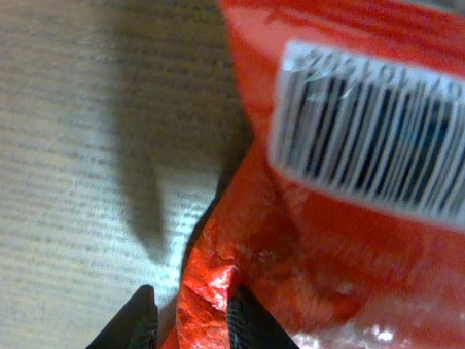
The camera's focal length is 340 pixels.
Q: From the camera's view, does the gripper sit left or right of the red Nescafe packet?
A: Left
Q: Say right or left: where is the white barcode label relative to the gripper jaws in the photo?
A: Right
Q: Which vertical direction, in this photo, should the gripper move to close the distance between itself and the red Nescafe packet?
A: Up
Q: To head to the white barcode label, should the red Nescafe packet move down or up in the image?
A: Up
